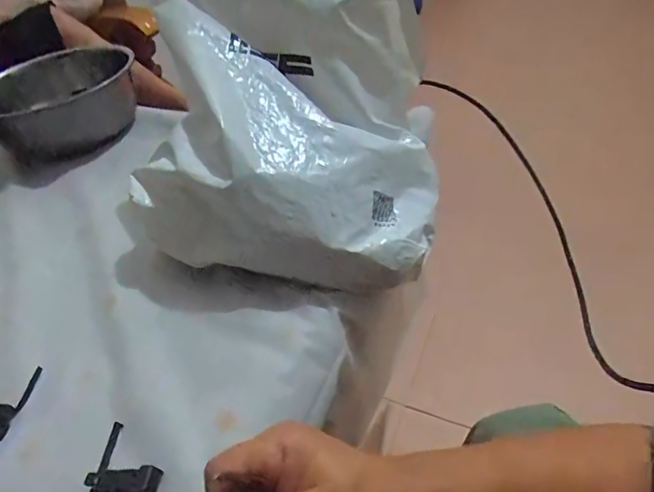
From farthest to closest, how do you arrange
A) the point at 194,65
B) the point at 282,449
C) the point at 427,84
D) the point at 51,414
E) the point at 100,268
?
the point at 427,84 → the point at 100,268 → the point at 194,65 → the point at 51,414 → the point at 282,449

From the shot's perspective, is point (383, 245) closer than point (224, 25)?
Yes

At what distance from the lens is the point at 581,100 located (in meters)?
0.77

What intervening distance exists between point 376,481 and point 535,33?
0.40 m

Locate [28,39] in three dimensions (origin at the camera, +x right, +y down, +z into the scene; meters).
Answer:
(-0.697, -0.481, 1.058)

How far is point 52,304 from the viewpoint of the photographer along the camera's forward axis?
44.2cm

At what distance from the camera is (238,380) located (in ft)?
1.17

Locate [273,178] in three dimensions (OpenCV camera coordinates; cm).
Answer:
(-4.5, -5.6, 38.2)

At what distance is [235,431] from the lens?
1.073ft

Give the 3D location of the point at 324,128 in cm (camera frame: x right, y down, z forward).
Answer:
(-0.2, -10.5, 41.4)

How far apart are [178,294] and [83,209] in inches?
8.44

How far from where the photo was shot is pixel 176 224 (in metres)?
0.42

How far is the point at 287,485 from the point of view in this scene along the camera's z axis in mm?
240

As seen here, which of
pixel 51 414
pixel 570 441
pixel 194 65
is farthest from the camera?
pixel 194 65

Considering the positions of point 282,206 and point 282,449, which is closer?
point 282,449

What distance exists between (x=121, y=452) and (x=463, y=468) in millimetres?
228

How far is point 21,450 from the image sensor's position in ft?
1.10

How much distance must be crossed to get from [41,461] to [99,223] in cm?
26.8

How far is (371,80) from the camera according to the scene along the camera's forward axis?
474 mm

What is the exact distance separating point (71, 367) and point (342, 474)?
0.26 meters

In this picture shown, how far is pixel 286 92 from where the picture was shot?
43.8cm

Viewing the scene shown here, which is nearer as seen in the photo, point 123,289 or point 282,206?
point 282,206

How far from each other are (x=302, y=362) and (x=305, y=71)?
0.28 metres
